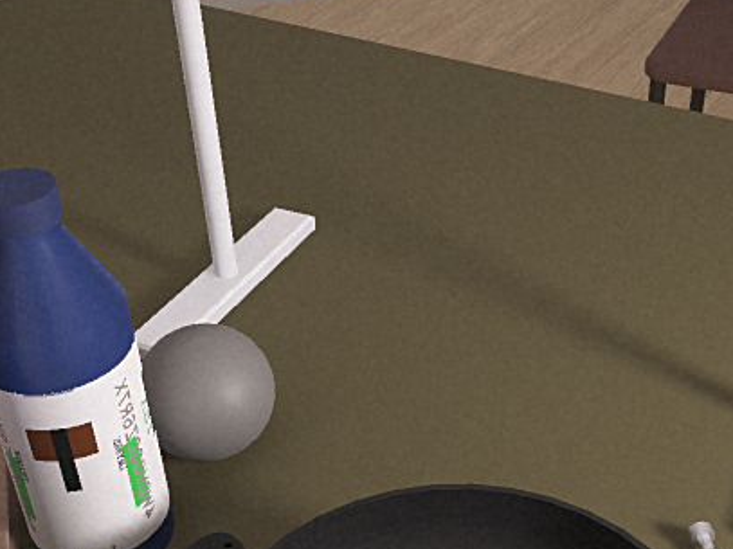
### Compute the norm of the vector from point (460,465) to the bolt located at (705,540). Use inches. Return JSON.
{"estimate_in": 4.8}

### Please report the distance between the lens and the bolt located at (705,540). Use inches. Return JSON.
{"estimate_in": 18.8}

### Who is nearer to the camera, point (460,465) or point (229,31)? Return JSON.
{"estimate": "point (460,465)"}

### Say the depth of point (206,81). Use inches. Return JSON.
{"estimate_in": 23.6}

### What distance separates the ball located at (208,391) from the camera in inches? Return JSON.
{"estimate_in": 20.1}

